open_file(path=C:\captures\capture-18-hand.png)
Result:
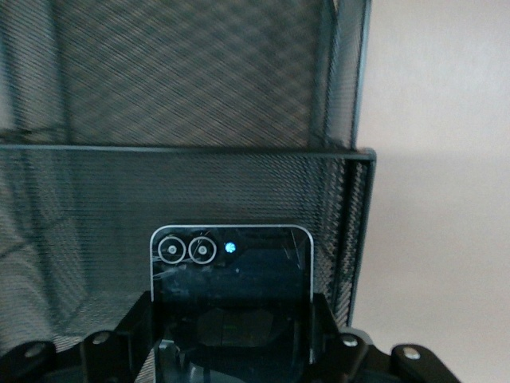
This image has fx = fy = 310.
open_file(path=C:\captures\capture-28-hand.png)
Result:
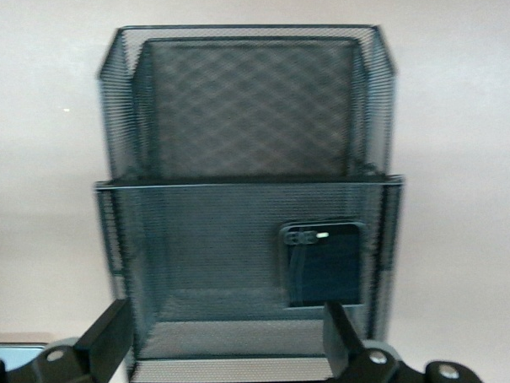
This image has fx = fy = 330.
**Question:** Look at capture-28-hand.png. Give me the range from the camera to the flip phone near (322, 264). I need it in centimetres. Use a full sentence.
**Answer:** The depth of the flip phone near (322, 264) is 29 centimeters.

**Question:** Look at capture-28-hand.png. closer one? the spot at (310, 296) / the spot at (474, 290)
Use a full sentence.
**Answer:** The nearer to the camera, of the spot at (310, 296) and the spot at (474, 290), is the spot at (310, 296).

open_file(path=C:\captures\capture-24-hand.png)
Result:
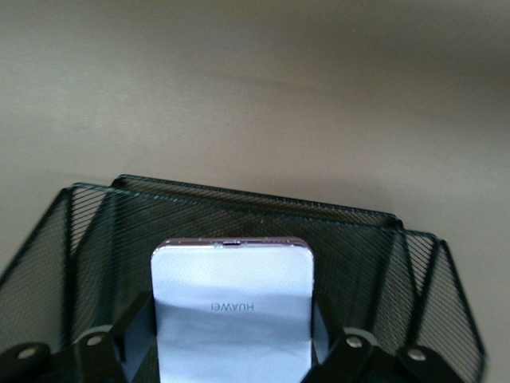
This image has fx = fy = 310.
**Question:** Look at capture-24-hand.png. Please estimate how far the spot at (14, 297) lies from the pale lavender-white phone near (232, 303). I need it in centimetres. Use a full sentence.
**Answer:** The actual distance between the spot at (14, 297) and the pale lavender-white phone near (232, 303) is close to 11 centimeters.

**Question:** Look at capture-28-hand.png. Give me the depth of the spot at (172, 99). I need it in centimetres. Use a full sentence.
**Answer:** Seen from the camera, the spot at (172, 99) lies at a depth of 38 centimeters.

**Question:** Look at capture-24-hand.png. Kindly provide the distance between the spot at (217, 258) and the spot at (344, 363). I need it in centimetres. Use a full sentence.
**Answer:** In the real scene, the spot at (217, 258) and the spot at (344, 363) are separated by 7 centimeters, point to point.

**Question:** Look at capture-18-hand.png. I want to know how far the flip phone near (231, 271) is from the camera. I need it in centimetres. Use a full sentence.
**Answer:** Measured from the camera, the flip phone near (231, 271) is 14 centimeters away.

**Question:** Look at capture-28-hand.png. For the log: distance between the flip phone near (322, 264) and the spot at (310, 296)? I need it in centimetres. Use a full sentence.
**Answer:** Going straight from the flip phone near (322, 264) to the spot at (310, 296) covers 3 centimeters.

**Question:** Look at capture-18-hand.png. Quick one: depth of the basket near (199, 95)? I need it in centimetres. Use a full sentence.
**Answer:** From where the picture was taken, the basket near (199, 95) is about 30 centimeters away.

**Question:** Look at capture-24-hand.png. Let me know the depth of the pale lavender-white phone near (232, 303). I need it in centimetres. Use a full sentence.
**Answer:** The pale lavender-white phone near (232, 303) lies at roughly 14 centimeters from the camera.

